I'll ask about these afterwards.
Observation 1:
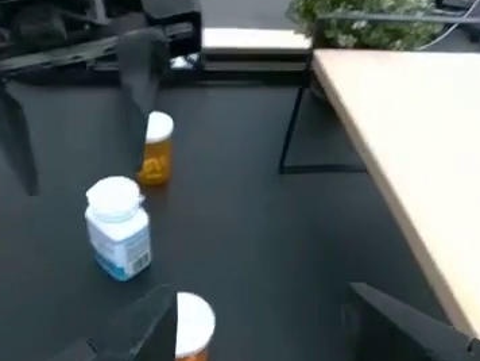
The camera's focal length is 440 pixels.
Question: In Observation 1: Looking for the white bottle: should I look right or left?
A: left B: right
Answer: A

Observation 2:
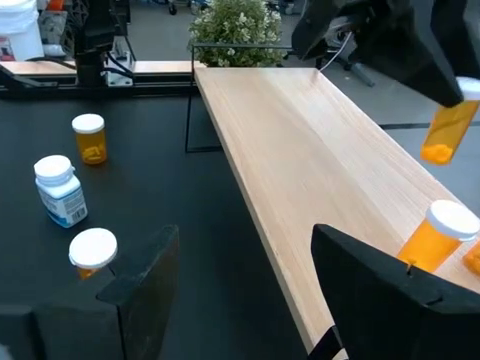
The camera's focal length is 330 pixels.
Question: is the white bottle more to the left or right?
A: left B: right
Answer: A

